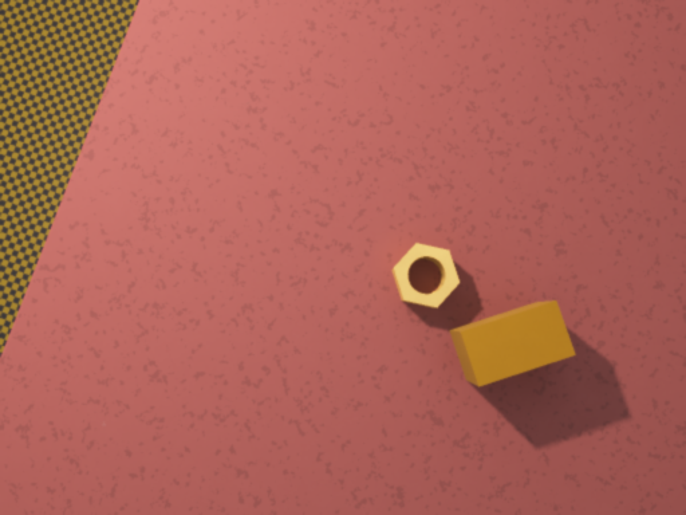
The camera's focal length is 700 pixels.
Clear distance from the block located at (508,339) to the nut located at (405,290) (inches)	0.6 inches
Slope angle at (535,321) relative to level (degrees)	0°
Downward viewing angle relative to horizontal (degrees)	85°
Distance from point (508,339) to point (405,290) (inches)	2.4 inches
